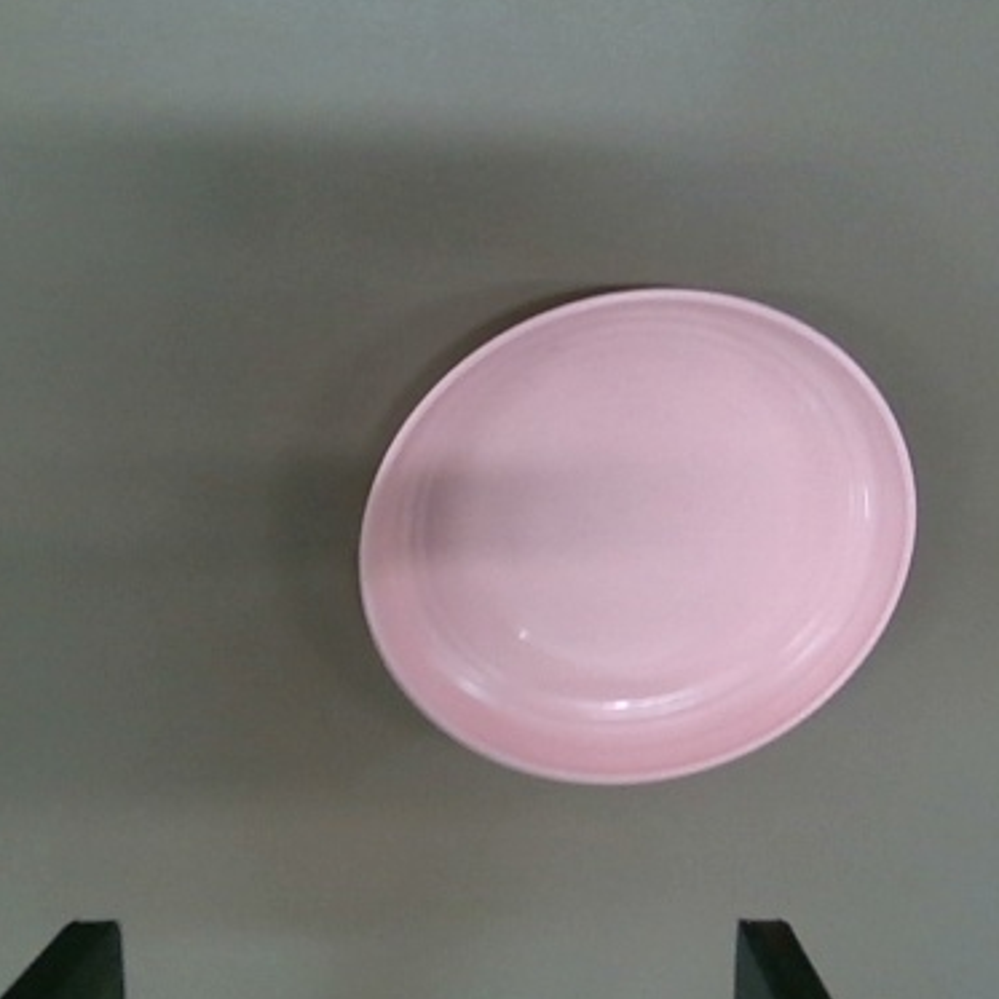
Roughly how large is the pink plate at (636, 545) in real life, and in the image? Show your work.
Physical span ≈ 19.5 cm
Edge pixels: (386, 662), (887, 412)
Apparent span = sqrt((887 - 386)^2 + (662 - 412)^2) = 560 px
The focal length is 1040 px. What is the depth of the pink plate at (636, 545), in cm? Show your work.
Distance = focal length * physical span / apparent span = 1040 * 19.5 / 560 = 36.2 cm
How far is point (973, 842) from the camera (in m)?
0.480
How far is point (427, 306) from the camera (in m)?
0.343
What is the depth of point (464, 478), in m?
0.370
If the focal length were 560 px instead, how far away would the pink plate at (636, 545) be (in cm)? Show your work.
Distance = focal length * physical span / apparent span = 560 * 19.5 / 560 = 19.5 cm
